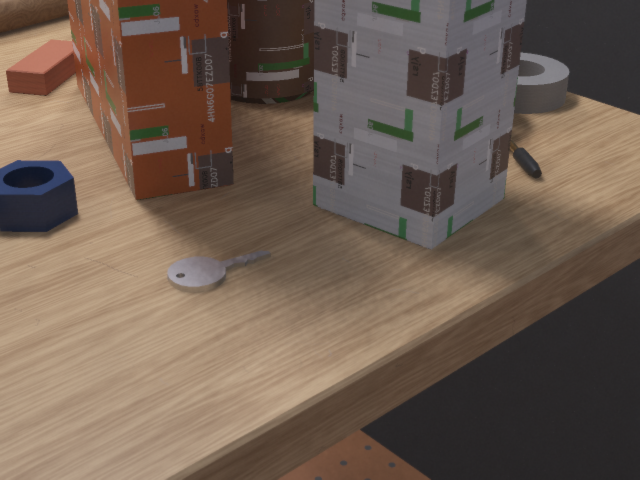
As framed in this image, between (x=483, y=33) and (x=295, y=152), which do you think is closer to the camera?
(x=483, y=33)

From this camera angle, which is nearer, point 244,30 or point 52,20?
point 244,30

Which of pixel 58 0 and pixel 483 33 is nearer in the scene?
pixel 483 33

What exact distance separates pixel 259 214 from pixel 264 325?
0.099 m

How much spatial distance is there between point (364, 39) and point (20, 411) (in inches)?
8.52

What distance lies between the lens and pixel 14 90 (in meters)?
0.637

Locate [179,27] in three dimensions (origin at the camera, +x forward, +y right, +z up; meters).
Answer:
(0.473, -0.067, 0.102)

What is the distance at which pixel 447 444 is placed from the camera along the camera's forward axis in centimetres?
137.5

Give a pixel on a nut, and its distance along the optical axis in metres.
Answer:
(38, 200), 0.469 metres

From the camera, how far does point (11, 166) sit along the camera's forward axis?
1.622ft

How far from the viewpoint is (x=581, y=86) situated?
101.7 centimetres

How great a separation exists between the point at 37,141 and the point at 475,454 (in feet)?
3.019

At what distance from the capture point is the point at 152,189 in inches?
19.98

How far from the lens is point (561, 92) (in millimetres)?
621

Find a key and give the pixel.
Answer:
[207, 271]

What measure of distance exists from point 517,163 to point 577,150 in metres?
0.042

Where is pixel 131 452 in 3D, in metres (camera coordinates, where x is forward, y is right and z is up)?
(0.341, -0.065, -0.074)

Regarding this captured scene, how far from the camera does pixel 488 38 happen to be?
0.444 meters

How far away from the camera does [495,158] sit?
1.603 feet
